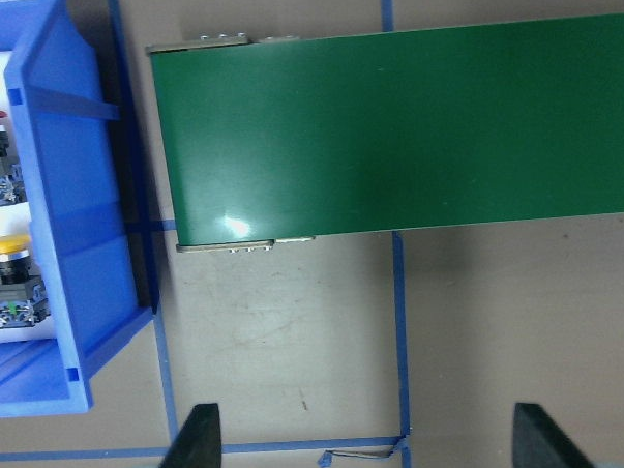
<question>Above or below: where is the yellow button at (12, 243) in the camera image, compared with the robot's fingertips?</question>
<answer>Above.</answer>
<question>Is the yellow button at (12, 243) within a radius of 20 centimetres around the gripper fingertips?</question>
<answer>No.</answer>
